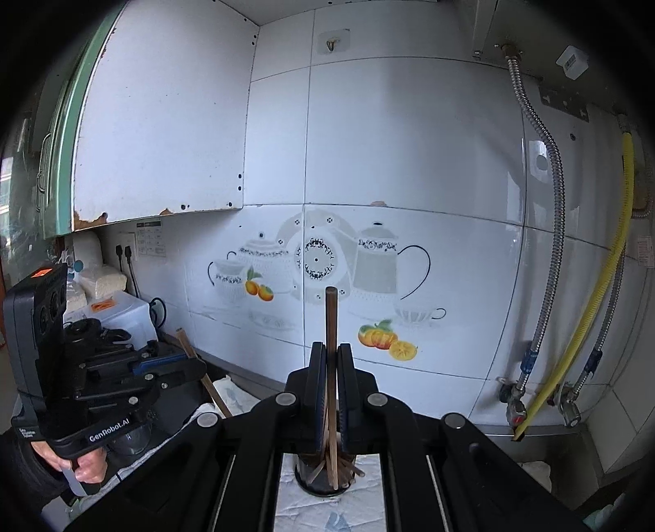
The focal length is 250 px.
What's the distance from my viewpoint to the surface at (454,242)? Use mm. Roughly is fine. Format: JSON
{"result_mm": 311}

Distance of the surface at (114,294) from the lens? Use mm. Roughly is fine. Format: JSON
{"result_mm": 547}

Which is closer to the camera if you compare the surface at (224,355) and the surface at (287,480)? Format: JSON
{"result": "surface at (287,480)"}

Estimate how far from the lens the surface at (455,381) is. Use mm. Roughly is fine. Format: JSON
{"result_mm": 360}

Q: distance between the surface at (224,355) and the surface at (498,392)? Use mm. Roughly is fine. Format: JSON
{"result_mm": 588}

